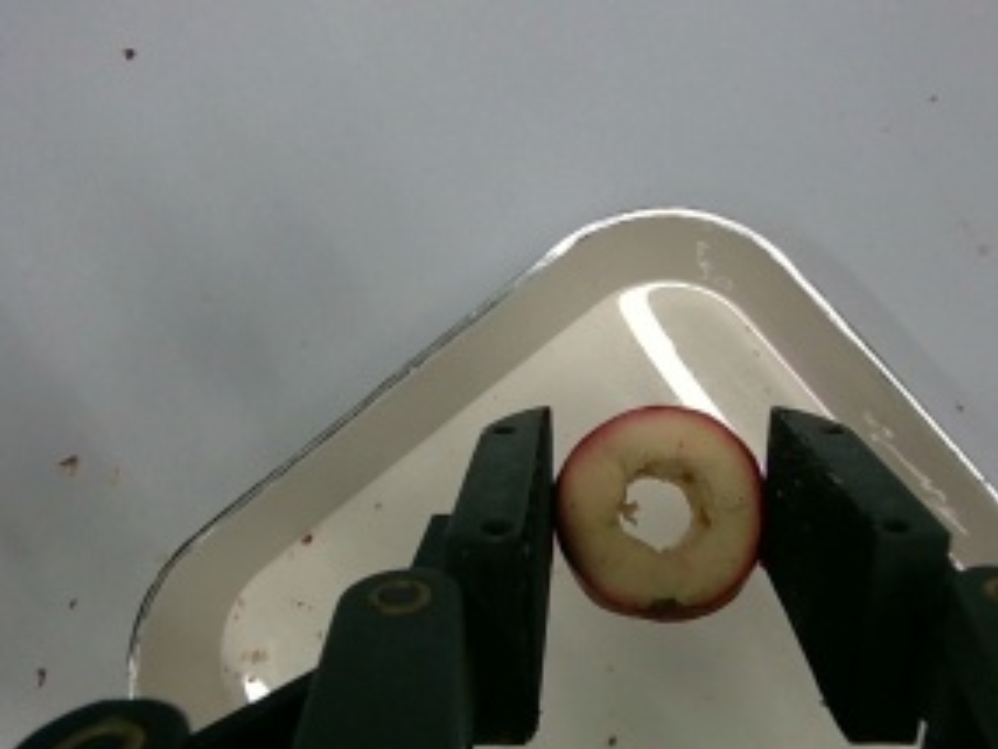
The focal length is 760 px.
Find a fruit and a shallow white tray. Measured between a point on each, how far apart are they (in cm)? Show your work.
Fruit: at (653, 582), depth: about 8.2 cm
Shallow white tray: at (663, 309), depth: about 15.7 cm
Difference in the image plane: about 4.1 cm
Depth difference = 15.7 - 8.2 = 7.5 cm
Straight-line distance = sqrt(difference in the image plane^2 + depth difference^2) = sqrt(4.1^2 + 7.5^2) = 8.5 cm
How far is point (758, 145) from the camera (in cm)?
16.2
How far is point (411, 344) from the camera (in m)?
0.17
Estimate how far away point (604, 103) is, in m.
0.17
